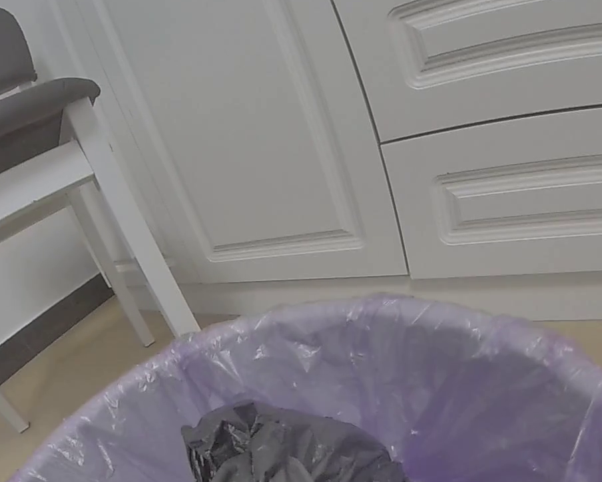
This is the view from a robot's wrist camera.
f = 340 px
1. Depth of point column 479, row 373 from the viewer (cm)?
about 11.8 centimetres
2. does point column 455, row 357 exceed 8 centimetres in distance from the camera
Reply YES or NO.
YES
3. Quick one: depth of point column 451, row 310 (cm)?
about 13.3 centimetres
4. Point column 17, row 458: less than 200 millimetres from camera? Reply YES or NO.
NO
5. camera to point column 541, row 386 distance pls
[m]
about 0.096 metres
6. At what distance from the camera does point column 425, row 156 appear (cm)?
about 39.0 centimetres
